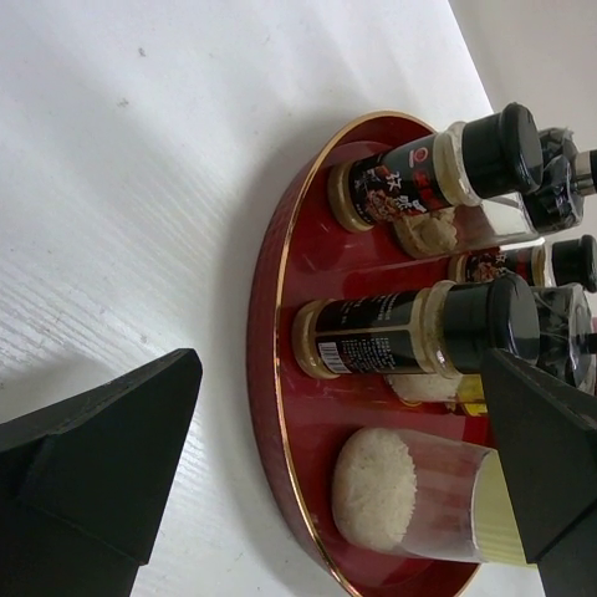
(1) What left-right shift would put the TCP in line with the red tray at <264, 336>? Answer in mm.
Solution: Left 32 mm.
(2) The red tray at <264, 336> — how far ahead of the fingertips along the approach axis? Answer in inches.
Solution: Roughly 1.4 in.
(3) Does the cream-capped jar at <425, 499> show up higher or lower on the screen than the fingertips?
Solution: Lower.
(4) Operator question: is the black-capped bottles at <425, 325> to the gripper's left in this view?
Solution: No.
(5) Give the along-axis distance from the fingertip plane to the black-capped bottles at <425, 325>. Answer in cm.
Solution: Roughly 3.4 cm.
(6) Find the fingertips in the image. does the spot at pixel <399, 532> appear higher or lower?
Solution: Lower.
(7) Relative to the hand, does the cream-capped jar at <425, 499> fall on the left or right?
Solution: Right.
